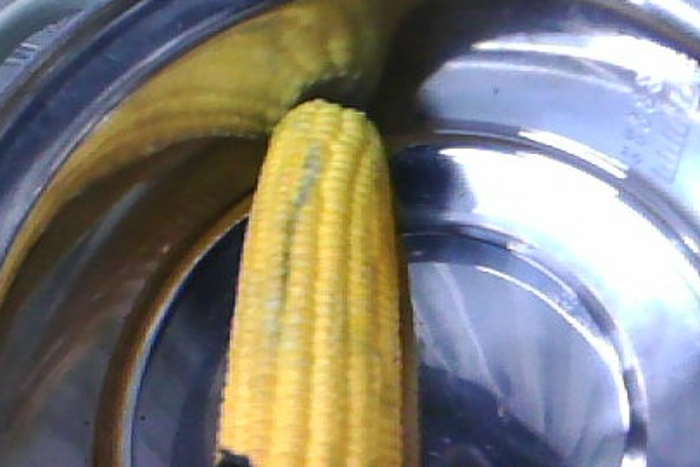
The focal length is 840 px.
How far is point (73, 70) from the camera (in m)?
0.212
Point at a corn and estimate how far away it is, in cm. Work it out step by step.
Location: (311, 402)
Edge pixels: (228, 370), (399, 357)
Size in pixels = sqrt((399 - 228)^2 + (370 - 357)^2) = 171 px
Actual size ≈ 4.3 cm
Depth = focal length * actual size / size in pixels = 840 * 4.3 / 171 = 21.1 cm
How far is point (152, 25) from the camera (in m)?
0.214
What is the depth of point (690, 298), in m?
0.233
